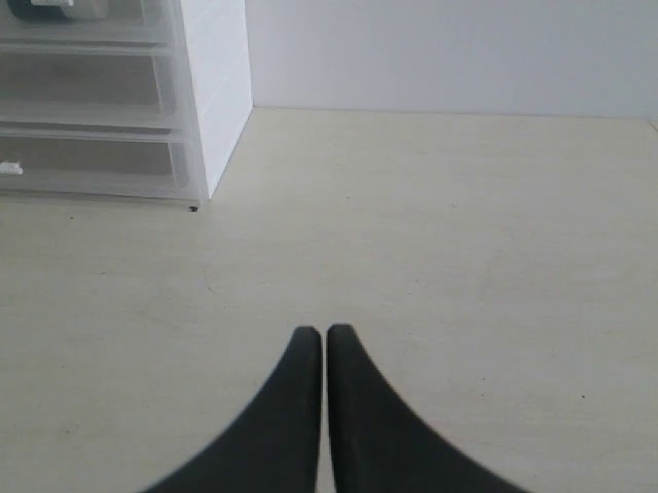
> In the actual world, pixel 219,344 is how far from pixel 463,376?
A. 16.3 centimeters B. 27.7 centimeters
A.
> From this vantage point, how far off is pixel 219,344?
A. 16.5 centimeters B. 34.7 centimeters C. 11.4 centimeters D. 23.9 centimeters
B.
> Need depth of pixel 319,223 from the camera.
A. 21.8 centimeters B. 46.6 centimeters
B.
